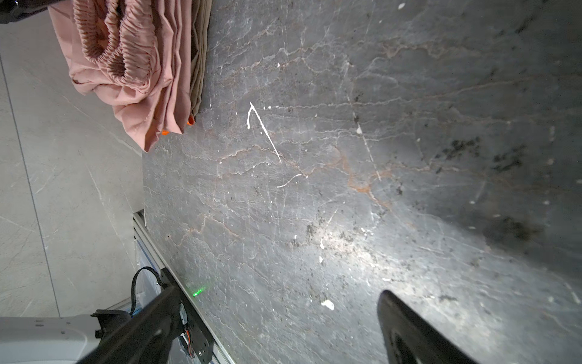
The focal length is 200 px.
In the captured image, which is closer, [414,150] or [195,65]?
[414,150]

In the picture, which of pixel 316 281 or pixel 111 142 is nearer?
pixel 316 281

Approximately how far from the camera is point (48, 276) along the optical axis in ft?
1.595

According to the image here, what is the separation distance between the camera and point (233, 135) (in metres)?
0.238

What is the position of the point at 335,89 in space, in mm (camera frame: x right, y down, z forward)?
(41, -65, 152)

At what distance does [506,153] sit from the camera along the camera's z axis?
0.330 ft

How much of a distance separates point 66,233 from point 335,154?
2.140ft

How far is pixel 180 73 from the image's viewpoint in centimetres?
22.2

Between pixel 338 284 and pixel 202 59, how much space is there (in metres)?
0.276

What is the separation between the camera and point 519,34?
93 millimetres

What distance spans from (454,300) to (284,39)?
21.4cm

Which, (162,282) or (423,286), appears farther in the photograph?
(162,282)

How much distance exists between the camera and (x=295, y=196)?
190 mm

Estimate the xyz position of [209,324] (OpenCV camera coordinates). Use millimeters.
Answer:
(-119, 227, 348)

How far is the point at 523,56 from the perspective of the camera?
0.094 metres

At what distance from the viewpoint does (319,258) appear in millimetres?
182

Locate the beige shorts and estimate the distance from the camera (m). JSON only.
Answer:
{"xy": [199, 63], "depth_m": 0.252}

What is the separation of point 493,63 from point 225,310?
36.4cm
